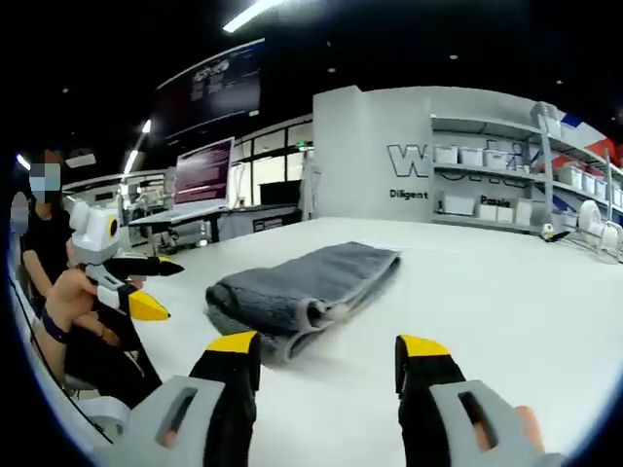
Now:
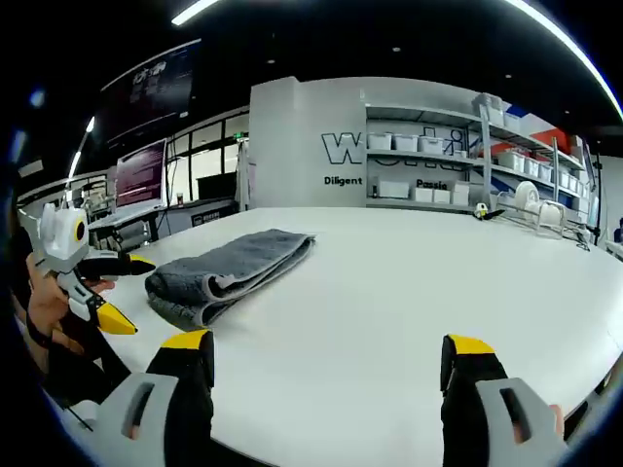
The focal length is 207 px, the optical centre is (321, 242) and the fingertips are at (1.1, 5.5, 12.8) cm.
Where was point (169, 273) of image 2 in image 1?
[242, 288]
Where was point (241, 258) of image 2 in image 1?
[333, 275]
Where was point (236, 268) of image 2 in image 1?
[328, 287]
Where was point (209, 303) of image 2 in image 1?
[300, 333]
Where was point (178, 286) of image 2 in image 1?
[257, 307]
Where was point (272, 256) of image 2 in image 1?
[363, 274]
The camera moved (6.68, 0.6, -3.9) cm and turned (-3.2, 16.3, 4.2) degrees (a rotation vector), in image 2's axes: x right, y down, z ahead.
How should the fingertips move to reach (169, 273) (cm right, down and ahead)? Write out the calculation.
In image 1: (242, 288)
Lens distortion: too large to triangulate
Depth by eye ~ 22.5 cm
Right of the camera ~ -20.8 cm
Down from the camera ~ 4.3 cm
Offset = (right, down, depth) - fingertips = (-20.8, 4.3, 22.5) - (1.1, 5.5, 12.8) = (-21.9, -1.2, 9.7) cm
Between the fingers? no
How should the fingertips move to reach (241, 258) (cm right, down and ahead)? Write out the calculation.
In image 1: (333, 275)
Lens distortion: too large to triangulate
Depth by eye ~ 34.5 cm
Right of the camera ~ -14.1 cm
Down from the camera ~ 2.8 cm
Offset = (right, down, depth) - fingertips = (-14.1, 2.8, 34.5) - (1.1, 5.5, 12.8) = (-15.2, -2.7, 21.7) cm
Between the fingers? no
